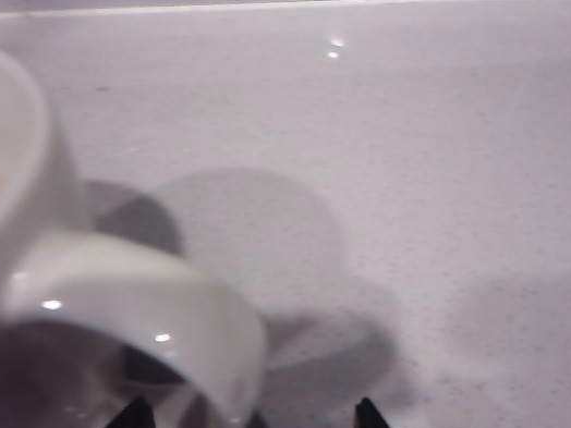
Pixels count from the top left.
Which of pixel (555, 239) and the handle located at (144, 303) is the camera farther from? pixel (555, 239)
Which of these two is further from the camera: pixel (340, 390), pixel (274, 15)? pixel (274, 15)
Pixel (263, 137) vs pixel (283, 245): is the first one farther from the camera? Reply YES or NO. YES.
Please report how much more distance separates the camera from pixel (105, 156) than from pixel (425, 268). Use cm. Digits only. 4
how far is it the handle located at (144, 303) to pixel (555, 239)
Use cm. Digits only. 17
